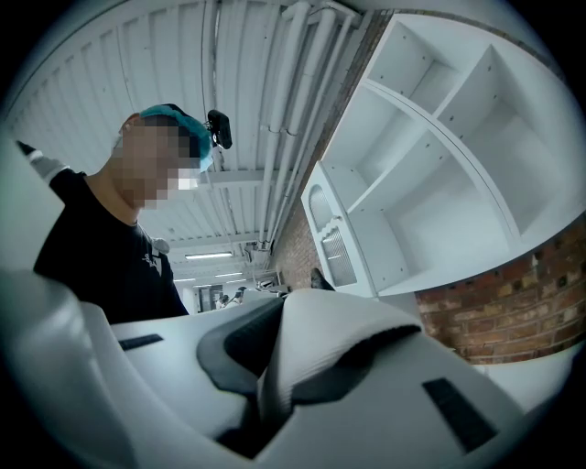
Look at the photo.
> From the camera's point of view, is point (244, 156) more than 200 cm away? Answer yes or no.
No
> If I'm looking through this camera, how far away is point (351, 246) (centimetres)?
49.0 cm
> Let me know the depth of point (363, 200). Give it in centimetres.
44.4 cm
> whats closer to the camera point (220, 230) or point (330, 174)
Point (330, 174)
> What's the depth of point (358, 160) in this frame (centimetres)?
67.2 cm
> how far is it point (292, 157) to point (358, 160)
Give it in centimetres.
87.1 cm
